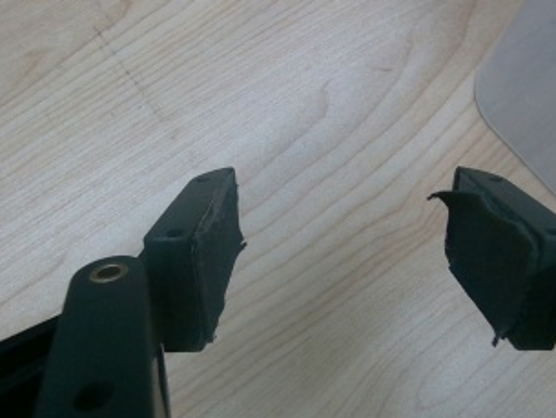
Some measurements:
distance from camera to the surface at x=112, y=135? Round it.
7 in
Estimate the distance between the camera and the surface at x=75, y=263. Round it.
7 in
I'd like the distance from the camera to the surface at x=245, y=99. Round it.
7 in
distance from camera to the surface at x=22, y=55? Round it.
8 in
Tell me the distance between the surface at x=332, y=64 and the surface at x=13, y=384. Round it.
7 in
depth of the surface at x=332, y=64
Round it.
7 in
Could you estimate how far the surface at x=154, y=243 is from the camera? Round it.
3 in
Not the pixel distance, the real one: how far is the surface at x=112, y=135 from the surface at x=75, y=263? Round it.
2 in
